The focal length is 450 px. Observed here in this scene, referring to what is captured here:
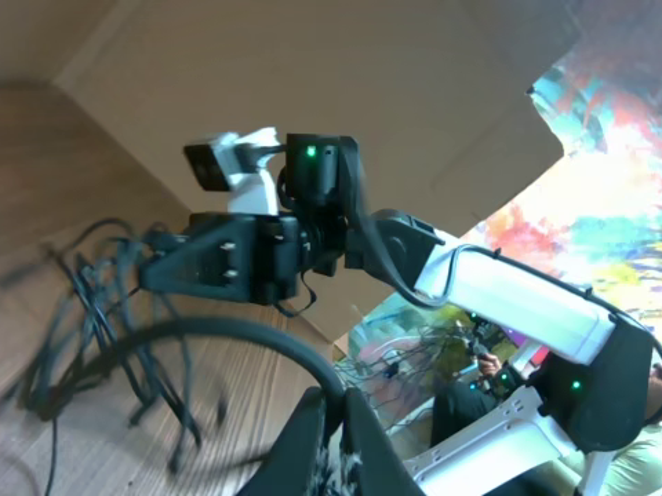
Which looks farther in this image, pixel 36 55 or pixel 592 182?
pixel 592 182

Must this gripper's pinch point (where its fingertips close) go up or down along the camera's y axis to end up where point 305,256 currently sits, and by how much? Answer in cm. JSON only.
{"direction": "up", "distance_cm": 2.7}

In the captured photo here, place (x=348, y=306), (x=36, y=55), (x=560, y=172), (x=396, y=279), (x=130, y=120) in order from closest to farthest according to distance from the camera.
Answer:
(x=396, y=279), (x=36, y=55), (x=130, y=120), (x=348, y=306), (x=560, y=172)

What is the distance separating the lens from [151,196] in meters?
0.85

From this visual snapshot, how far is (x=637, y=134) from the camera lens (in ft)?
6.81

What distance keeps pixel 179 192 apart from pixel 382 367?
2.08m

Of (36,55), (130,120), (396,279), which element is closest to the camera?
(396,279)

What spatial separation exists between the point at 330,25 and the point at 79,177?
50.4 centimetres

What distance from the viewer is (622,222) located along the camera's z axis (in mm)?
2247

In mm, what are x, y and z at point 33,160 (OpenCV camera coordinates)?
(-436, -129, 659)

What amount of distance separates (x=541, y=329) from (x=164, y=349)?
0.47 meters

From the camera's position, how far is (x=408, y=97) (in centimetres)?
85.1

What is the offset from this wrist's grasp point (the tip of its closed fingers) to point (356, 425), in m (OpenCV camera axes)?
(0.003, -0.005, -0.023)

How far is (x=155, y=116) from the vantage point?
0.88 meters

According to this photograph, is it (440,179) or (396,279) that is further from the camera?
(440,179)

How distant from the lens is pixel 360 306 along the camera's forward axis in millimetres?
1024

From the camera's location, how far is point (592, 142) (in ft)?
6.90

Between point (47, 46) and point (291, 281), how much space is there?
709mm

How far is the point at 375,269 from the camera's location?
1.280 ft

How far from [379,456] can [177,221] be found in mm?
861

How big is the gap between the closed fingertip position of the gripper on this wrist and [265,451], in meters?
0.60

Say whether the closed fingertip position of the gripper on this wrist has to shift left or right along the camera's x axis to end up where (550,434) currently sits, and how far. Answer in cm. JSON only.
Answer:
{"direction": "right", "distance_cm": 21.0}

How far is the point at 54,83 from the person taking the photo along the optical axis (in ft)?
2.79

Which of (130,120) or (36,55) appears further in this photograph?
(130,120)

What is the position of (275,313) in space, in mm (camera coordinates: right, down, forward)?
(-115, 135, 928)

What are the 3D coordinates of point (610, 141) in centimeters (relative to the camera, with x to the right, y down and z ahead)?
(133.3, -51.0, 209.5)

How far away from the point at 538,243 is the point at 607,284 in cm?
47.1
